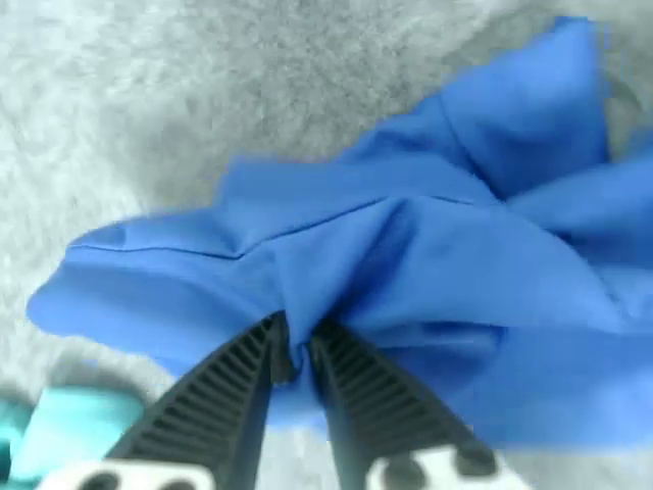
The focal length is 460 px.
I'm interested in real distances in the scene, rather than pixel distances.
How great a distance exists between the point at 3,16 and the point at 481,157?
20.0 cm

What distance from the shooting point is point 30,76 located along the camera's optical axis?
193 mm

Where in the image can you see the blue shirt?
(428, 254)

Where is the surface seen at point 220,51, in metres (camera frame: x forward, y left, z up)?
(0.186, 0.042, 0.078)

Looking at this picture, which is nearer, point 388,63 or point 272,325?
point 272,325

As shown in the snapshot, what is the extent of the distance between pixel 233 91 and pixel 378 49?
61 millimetres

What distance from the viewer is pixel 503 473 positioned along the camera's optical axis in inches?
2.89

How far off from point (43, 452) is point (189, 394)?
0.17 meters

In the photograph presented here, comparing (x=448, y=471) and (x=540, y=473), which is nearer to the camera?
(x=448, y=471)

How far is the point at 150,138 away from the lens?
0.644 ft

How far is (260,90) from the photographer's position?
7.42 inches

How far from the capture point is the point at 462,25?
0.18 m

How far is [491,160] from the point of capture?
0.17 metres

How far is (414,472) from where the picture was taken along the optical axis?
7.4 cm

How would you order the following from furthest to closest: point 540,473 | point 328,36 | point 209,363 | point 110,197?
point 540,473 > point 110,197 > point 328,36 > point 209,363

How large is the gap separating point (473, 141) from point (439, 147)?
0.01 m

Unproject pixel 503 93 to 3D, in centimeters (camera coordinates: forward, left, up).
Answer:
(16.0, -6.2, 5.3)

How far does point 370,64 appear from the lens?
7.22 inches
